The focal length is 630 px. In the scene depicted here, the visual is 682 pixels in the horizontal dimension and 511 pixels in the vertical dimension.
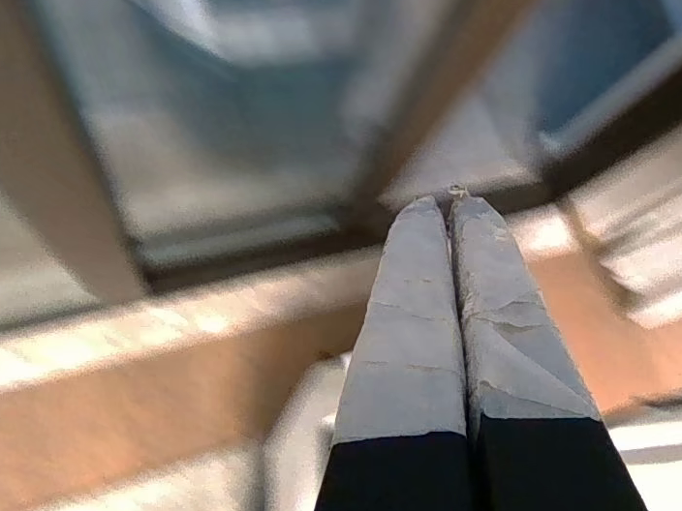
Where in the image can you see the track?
(253, 246)

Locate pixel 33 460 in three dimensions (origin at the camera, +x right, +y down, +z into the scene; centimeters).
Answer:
(-60.0, 40.2, 129.0)

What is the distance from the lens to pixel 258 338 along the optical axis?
141.5cm

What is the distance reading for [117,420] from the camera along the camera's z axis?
4.366 feet

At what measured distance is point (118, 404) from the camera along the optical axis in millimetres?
1339

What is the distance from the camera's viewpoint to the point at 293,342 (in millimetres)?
1425

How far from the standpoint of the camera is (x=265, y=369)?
55.19 inches

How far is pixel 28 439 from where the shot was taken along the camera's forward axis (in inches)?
51.08

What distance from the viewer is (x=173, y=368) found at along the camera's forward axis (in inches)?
54.02

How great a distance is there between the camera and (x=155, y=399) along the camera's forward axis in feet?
4.43
